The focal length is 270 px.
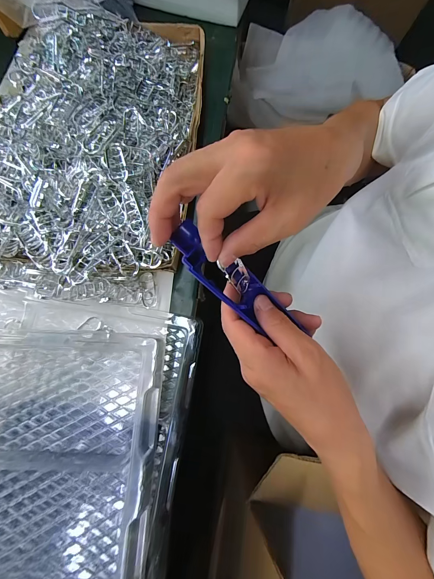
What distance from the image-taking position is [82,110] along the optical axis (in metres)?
0.314

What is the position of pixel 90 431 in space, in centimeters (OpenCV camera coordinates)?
(-12.7, 13.5, 28.9)

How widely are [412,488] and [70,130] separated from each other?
526mm

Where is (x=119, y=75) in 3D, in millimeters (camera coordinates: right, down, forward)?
(-141, -313, 343)

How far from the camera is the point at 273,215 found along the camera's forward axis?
18.1 cm

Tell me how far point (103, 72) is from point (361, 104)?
348 millimetres

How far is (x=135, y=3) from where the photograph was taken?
0.436m

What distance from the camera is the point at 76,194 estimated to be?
0.310m

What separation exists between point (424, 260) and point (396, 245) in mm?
30

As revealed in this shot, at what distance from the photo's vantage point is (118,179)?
12.08 inches

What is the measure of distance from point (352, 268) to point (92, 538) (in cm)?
36.0

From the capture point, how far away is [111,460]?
0.284 metres

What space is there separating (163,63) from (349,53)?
737 mm

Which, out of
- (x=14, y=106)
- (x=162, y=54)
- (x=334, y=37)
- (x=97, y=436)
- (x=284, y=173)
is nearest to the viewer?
(x=284, y=173)

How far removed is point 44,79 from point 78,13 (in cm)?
15.9

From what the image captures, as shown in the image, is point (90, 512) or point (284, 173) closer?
point (284, 173)

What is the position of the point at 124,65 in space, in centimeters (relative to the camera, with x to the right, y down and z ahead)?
(-13.6, -33.5, 34.8)

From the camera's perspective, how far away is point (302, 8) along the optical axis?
100.8cm

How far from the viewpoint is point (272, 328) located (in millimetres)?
237

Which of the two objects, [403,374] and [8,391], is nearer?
[403,374]

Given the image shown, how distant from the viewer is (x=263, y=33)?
84.2 cm

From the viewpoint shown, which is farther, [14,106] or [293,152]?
[14,106]

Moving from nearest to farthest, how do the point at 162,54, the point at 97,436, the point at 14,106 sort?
the point at 97,436 → the point at 14,106 → the point at 162,54
